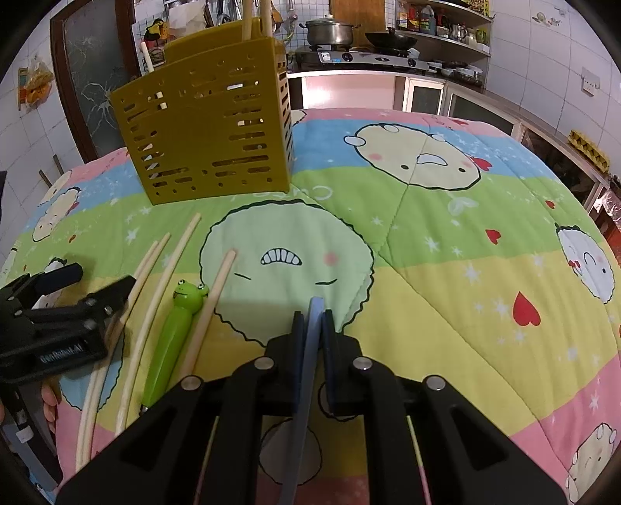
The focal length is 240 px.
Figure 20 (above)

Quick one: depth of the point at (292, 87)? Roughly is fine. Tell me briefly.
Maybe 89 centimeters.
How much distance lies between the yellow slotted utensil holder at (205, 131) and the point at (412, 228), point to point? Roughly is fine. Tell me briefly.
17 centimeters
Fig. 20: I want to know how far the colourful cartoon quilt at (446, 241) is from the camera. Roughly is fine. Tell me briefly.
Looks like 15 centimeters.
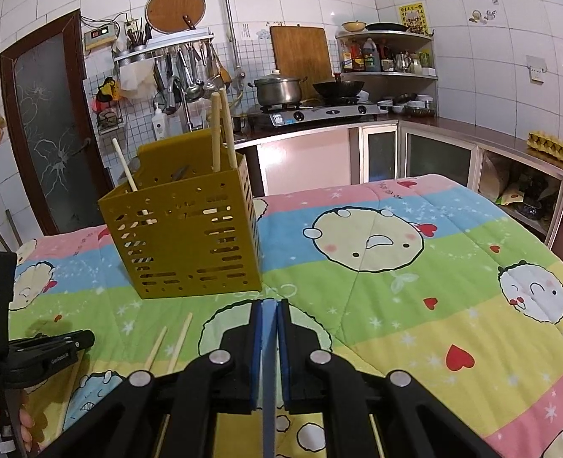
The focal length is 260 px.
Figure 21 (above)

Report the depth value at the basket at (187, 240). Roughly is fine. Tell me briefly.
Its depth is about 24 centimeters.
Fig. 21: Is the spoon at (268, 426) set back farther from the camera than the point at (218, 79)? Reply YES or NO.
NO
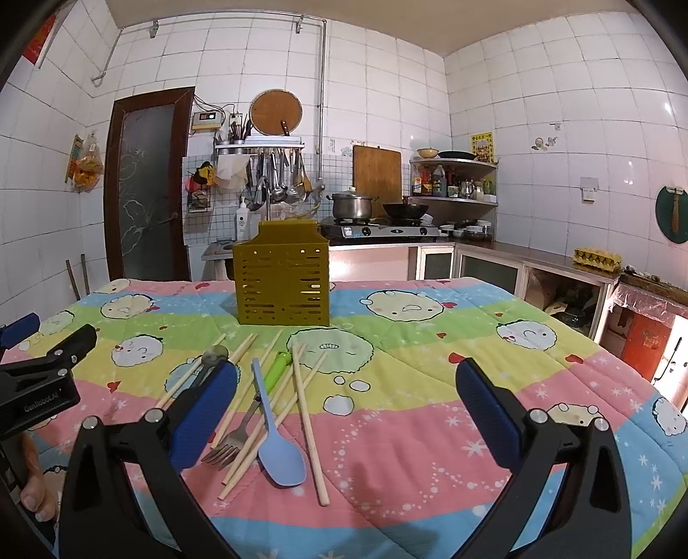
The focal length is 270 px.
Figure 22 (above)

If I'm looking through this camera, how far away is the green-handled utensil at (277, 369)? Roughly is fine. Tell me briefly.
28 centimeters or so.
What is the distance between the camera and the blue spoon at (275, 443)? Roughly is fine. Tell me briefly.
Approximately 18 centimeters.
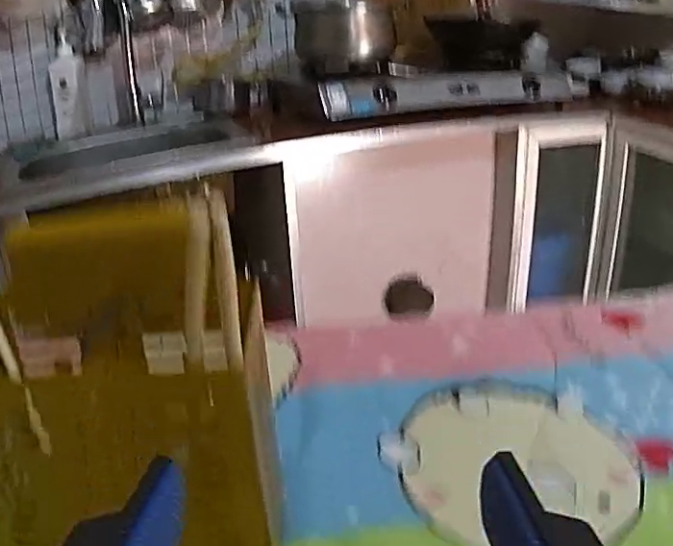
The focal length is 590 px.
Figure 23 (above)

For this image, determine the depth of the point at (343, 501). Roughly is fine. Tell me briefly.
It's roughly 30 centimeters from the lens.
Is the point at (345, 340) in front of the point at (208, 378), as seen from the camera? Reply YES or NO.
NO
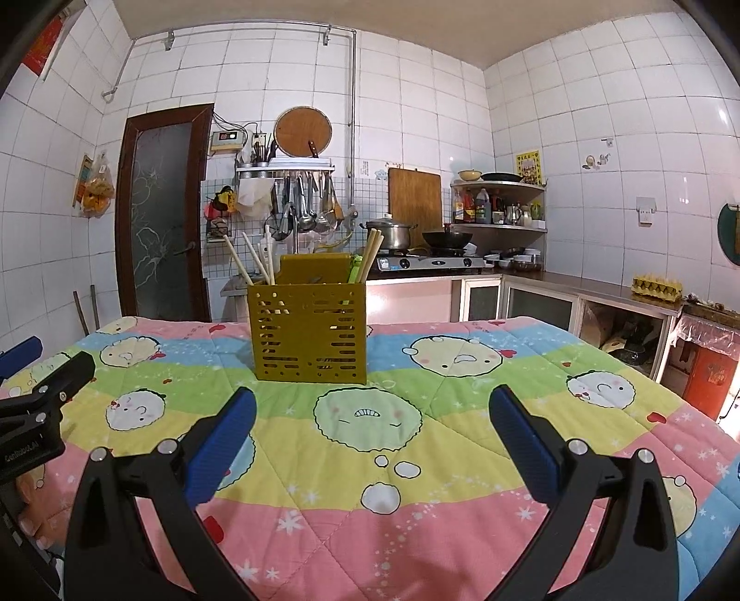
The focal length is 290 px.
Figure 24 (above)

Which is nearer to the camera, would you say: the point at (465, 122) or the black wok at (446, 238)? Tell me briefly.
The black wok at (446, 238), I think.
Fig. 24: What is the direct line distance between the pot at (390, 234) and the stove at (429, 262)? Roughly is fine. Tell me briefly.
25 centimeters
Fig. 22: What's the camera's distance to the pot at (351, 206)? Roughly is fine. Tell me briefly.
151 centimeters from the camera.
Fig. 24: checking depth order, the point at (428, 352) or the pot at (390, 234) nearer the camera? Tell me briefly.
The closer one is the point at (428, 352).
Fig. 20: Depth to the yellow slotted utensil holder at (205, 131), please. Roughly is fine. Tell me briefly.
Maybe 16 centimeters.
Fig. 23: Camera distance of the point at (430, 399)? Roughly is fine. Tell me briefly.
It's 37 centimeters away.
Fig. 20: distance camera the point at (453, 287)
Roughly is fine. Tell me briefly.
It's 12 centimeters away.
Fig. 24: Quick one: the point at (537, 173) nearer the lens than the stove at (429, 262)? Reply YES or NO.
NO
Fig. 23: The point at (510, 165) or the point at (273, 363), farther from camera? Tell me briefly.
The more distant is the point at (510, 165).
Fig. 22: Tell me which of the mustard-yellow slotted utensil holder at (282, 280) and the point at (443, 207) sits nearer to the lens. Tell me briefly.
The mustard-yellow slotted utensil holder at (282, 280) is closest.
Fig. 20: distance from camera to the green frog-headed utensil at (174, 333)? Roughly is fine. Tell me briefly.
About 11 centimeters.
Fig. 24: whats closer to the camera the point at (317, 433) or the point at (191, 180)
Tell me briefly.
The point at (317, 433) sits closer.
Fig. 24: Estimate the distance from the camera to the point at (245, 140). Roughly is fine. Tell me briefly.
139 centimeters from the camera.
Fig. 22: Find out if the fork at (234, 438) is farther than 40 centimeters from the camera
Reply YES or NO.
NO
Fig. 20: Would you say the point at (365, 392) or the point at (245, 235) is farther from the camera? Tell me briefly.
I'd go with the point at (245, 235).
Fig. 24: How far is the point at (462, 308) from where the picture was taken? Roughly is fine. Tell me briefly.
153 centimeters or so.
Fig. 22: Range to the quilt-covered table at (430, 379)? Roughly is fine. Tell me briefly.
27 centimeters.
